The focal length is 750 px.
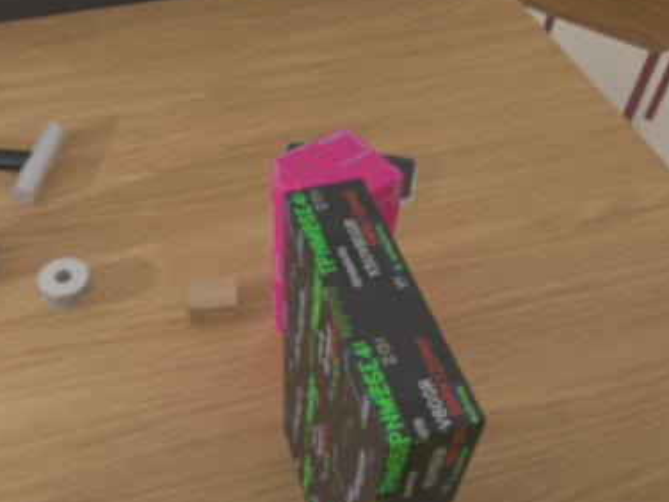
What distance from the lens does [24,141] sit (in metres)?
0.86

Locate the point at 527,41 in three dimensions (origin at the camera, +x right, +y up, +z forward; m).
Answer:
(0.259, 0.282, 1.040)

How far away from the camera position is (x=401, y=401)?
0.34 metres

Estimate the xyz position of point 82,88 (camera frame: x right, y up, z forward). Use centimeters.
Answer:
(-32.0, 20.7, 93.2)

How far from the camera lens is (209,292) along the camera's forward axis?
2.260 feet

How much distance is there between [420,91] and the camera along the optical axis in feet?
3.14

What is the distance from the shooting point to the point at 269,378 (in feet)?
2.17

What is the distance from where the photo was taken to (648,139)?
91.08 inches

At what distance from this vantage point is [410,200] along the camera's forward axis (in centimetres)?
81.4

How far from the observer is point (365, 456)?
1.188 feet

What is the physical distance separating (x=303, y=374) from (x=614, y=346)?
14.06 inches

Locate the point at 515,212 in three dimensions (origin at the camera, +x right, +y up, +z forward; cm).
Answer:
(19.2, 4.0, 81.8)

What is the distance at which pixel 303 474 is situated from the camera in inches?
22.48
